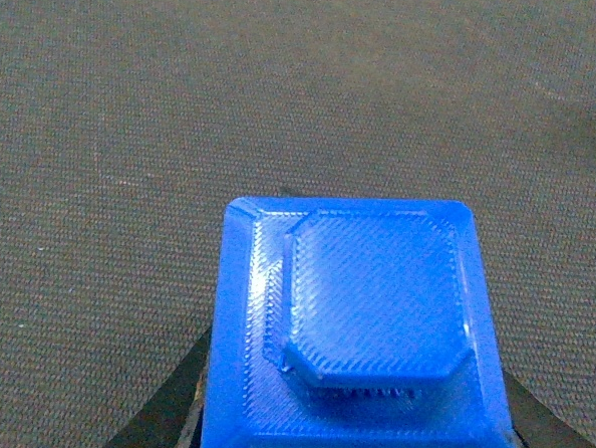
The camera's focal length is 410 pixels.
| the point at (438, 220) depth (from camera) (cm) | 6.8 |
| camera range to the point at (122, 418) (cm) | 11.7 |
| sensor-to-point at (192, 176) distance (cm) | 15.3 |
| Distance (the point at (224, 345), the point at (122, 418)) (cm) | 7.7 |
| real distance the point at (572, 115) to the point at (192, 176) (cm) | 16.4 |
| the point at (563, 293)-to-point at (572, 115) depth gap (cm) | 4.1 |
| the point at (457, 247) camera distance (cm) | 6.6 |
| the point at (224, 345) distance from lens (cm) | 6.3 |
